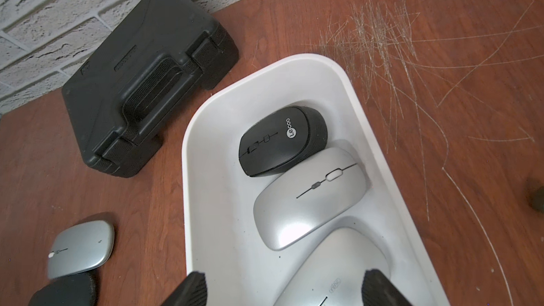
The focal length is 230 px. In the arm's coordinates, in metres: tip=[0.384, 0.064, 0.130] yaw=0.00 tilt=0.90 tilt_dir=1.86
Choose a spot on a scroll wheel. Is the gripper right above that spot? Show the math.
Scroll wheel: pixel (336, 173)
Going straight down, the gripper lands at: (329, 271)
Gap right in the image ≈ 0.012 m
Gap up in the image ≈ 0.075 m
Image right, in the arm's axes = (cos(yaw), sin(yaw)) = (cos(0.00), sin(0.00)) = (1.000, 0.000)
Image up, in the arm's axes = (-sin(yaw), cos(yaw)) = (0.000, 1.000)
Move = gap right × image right + gap up × image up = 0.012 × (1.000, 0.000) + 0.075 × (0.000, 1.000) = (0.012, 0.075) m
Goal = tip + move = (0.384, 0.064) + (0.012, 0.075) = (0.396, 0.139) m
Length of the move = √(0.012² + 0.075²) = 0.076 m
Lined up (within 0.02 m)? 0.076 ≥ 0.02, so no
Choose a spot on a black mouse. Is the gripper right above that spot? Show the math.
Black mouse: pixel (288, 136)
Going straight down, the gripper lands at: (329, 271)
Gap right in the image ≈ -0.031 m
Gap up in the image ≈ 0.112 m
Image right, in the arm's axes = (cos(yaw), sin(yaw)) = (cos(0.00), sin(0.00)) = (1.000, 0.000)
Image up, in the arm's axes = (-sin(yaw), cos(yaw)) = (0.000, 1.000)
Move = gap right × image right + gap up × image up = -0.031 × (1.000, 0.000) + 0.112 × (0.000, 1.000) = (-0.031, 0.112) m
Goal = tip + move = (0.384, 0.064) + (-0.031, 0.112) = (0.353, 0.176) m
Length of the move = √((-0.031)² + 0.112²) = 0.116 m
Lined up (within 0.02 m)? 0.116 ≥ 0.02, so no
